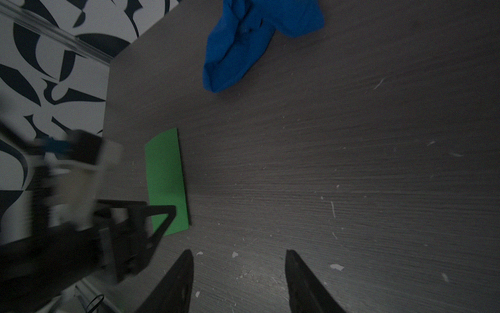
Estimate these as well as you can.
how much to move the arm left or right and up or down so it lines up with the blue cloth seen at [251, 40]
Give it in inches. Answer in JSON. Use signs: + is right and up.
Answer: {"right_in": 0.8, "up_in": 4.6}
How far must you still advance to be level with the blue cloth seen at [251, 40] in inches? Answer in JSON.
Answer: {"answer_in": 9.6}
